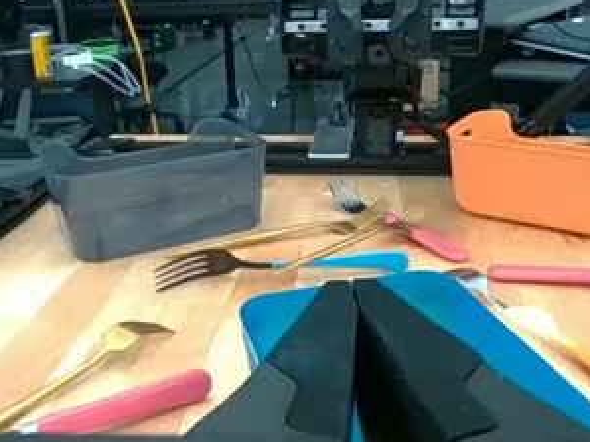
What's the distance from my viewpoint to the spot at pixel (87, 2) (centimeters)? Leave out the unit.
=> 338.8
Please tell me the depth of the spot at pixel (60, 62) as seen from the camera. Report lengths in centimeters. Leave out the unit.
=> 216.8
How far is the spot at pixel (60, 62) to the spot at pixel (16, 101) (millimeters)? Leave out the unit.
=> 1095
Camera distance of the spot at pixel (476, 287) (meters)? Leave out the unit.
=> 0.487
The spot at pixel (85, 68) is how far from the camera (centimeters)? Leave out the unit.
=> 210.6
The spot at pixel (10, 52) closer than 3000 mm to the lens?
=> yes
